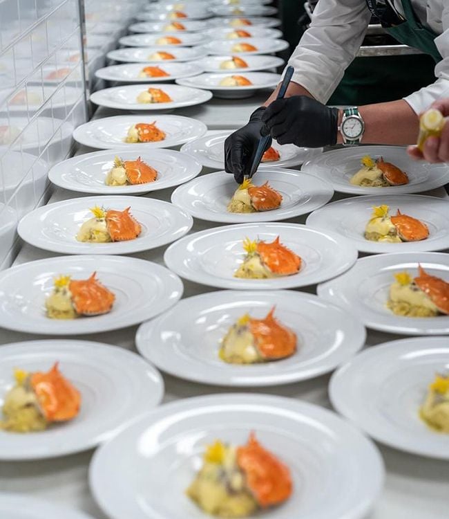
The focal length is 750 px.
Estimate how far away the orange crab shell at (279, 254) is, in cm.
179.0
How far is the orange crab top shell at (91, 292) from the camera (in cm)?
161.0
